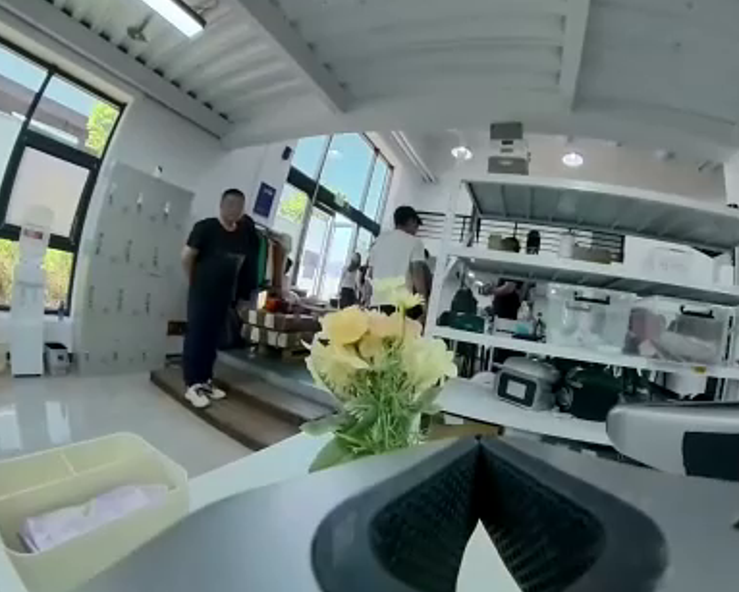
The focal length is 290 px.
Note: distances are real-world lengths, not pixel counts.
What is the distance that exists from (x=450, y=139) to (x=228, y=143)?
198.35 inches

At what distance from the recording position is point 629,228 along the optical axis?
1309 millimetres

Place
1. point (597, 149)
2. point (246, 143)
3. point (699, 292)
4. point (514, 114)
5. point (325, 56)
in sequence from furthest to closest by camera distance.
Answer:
point (597, 149) > point (246, 143) > point (325, 56) > point (514, 114) > point (699, 292)

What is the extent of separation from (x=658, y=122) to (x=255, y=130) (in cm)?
376.3

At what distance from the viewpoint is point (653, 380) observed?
292.4 cm

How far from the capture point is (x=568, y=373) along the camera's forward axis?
129.6cm

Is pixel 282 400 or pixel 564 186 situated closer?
pixel 564 186

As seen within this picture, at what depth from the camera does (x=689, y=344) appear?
72.6cm

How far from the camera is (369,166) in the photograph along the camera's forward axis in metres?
6.287

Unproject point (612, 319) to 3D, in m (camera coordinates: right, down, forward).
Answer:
(1.015, 0.104, 0.942)

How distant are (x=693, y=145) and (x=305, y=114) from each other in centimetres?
332.4

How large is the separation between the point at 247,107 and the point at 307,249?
261.3 centimetres

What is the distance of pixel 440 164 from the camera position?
733.6cm

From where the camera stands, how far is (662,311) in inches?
31.70

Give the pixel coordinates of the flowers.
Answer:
(375,367)

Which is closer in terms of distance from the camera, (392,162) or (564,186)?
(564,186)

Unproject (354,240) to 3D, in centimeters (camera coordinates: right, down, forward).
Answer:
(-34.0, -116.0, 619.5)

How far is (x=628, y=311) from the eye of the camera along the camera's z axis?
89.8 cm
